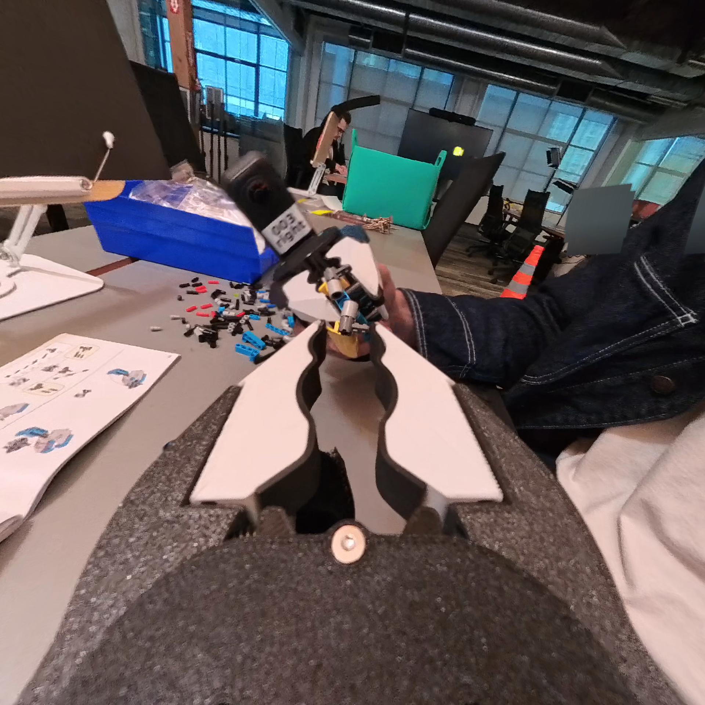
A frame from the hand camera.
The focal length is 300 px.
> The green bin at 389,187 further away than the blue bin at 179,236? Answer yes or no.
Yes
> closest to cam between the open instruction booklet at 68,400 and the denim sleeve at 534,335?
The open instruction booklet
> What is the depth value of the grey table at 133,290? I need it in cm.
Approximately 43.4 cm
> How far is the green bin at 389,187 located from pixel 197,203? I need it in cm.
Approximately 97.8 cm
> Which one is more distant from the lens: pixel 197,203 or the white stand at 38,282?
Pixel 197,203
